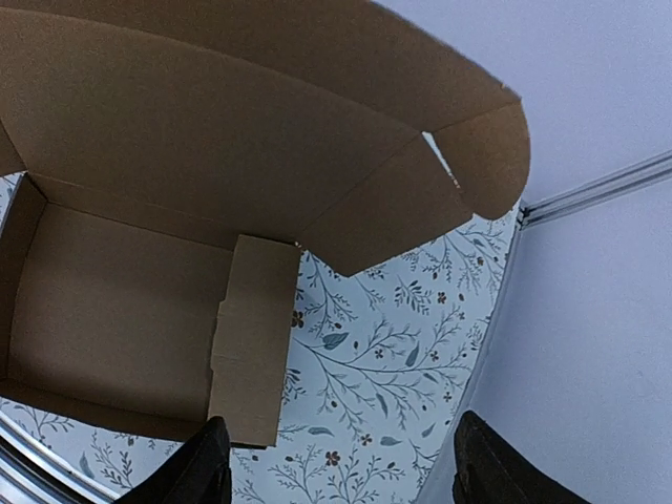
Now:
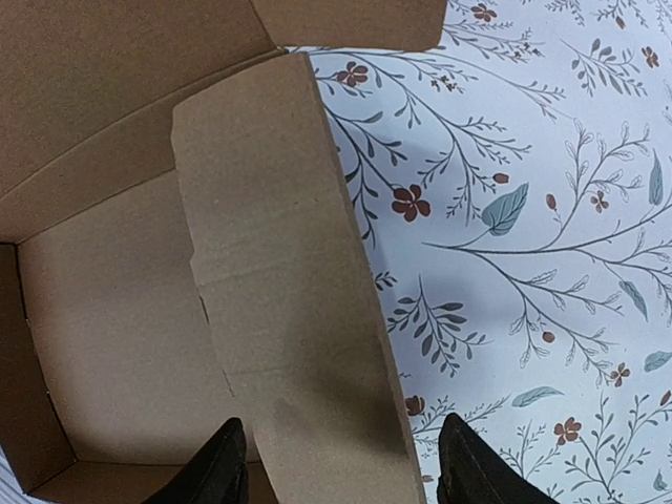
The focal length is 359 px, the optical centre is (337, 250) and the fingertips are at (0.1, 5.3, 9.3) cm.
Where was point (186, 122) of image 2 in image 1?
[245, 246]
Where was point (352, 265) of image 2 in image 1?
[286, 345]
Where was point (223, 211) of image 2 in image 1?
[245, 291]
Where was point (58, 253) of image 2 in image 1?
[82, 233]
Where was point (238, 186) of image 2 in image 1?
[256, 286]
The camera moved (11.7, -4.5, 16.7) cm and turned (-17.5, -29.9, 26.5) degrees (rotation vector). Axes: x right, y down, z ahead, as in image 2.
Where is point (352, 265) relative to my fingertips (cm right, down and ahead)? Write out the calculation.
In image 1: (286, 345)
Lens distortion: small
Without the rotation = (286, 345) rotated by (17.5, 29.9, -26.5) degrees = (499, 206)
Disparity in x = 499 - 352 = 147 px
Pixels from centre = 499 - 337 = 162 px
Depth = (focal length * move right - pixels from centre * move ahead) / disparity = (359 * 11.7 - 162 * 16.7) / 147 = (4200.3 - 2705.4) / 147 = 1494.9 / 147 = 10.2 cm
Right of the camera = (x - centre x) * depth / focal length = (352 - 337) * 10.2 / 359 = 0.4 cm
Down from the camera = (y - centre y) * depth / focal length = (265 - 250) * 10.2 / 359 = 0.4 cm
Offset = (right, down, depth) - fingertips = (0.4, 0.4, 10.2) - (0.1, 5.3, 9.3) = (0.3, -4.9, 0.9) cm
Between the fingers? no
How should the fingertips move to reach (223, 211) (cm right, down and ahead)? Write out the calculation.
In image 1: (245, 291)
Lens distortion: small
Without the rotation = (245, 291) rotated by (17.5, 29.9, -26.5) degrees = (434, 175)
Disparity in x = 434 - 223 = 211 px
Pixels from centre = 434 - 337 = 97 px
Depth = (focal length * move right - pixels from centre * move ahead) / disparity = (359 * 11.7 - 97 * 16.7) / 211 = (4200.3 - 1619.9) / 211 = 2580.4 / 211 = 12.2 cm
Right of the camera = (x - centre x) * depth / focal length = (223 - 337) * 12.2 / 359 = -3.9 cm
Down from the camera = (y - centre y) * depth / focal length = (211 - 250) * 12.2 / 359 = -1.3 cm
Offset = (right, down, depth) - fingertips = (-3.9, -1.3, 12.2) - (0.1, 5.3, 9.3) = (-4.0, -6.6, 2.9) cm
Between the fingers? no
